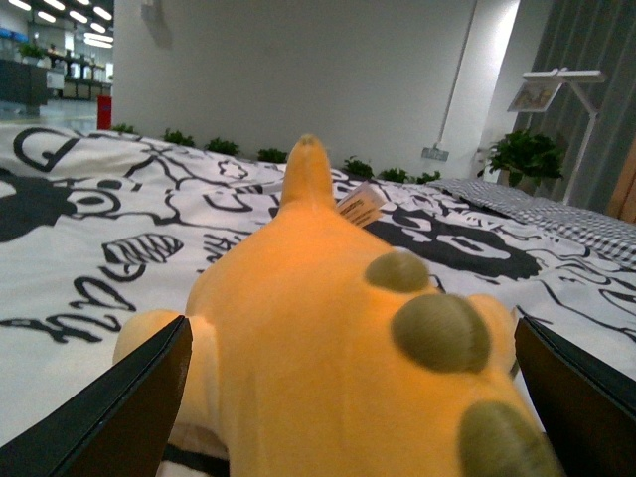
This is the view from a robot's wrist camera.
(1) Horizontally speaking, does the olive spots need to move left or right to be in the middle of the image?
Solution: Left.
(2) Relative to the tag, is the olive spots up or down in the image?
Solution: Down.
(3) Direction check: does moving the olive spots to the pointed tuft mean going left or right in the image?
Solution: Left.
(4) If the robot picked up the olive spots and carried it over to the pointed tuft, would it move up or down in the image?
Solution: Up.
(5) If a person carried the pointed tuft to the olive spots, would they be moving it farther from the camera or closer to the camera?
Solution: Closer.
